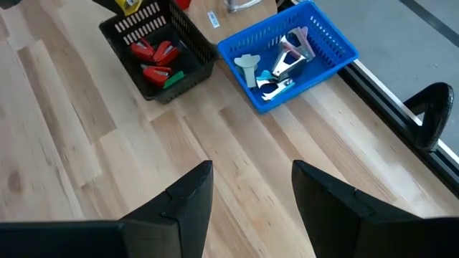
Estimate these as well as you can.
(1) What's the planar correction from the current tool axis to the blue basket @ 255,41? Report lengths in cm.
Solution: It's 2.1 centimeters right and 5.6 centimeters up in the gripper's frame.
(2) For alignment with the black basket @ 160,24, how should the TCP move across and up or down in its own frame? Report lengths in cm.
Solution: Move 13.1 centimeters left and 8.4 centimeters up.
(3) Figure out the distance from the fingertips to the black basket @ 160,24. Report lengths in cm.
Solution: The black basket @ 160,24 is 35.4 centimeters away.
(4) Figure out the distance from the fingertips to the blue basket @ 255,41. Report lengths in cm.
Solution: The blue basket @ 255,41 is 27.3 centimeters away.
